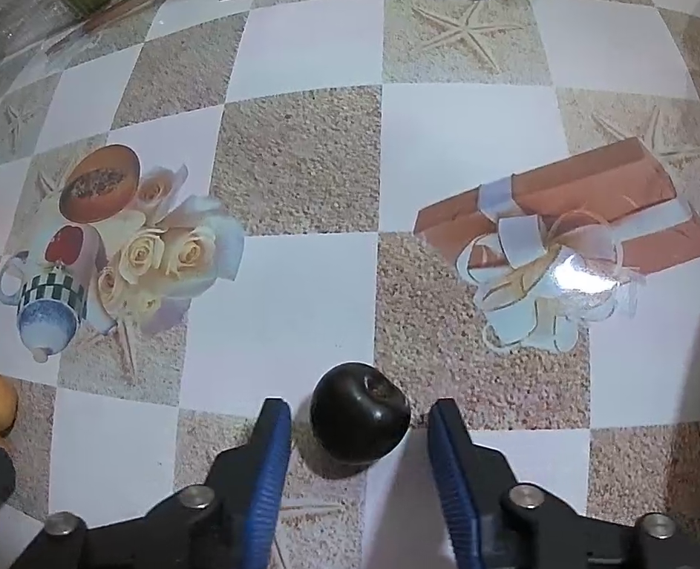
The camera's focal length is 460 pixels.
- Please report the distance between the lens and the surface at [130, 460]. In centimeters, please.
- 14.3 cm
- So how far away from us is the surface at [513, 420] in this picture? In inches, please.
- 4.8 in
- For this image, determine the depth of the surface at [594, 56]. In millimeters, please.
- 150 mm
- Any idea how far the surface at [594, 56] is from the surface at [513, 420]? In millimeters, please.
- 146 mm
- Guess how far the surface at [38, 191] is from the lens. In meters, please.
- 0.196 m
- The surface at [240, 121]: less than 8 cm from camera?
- no
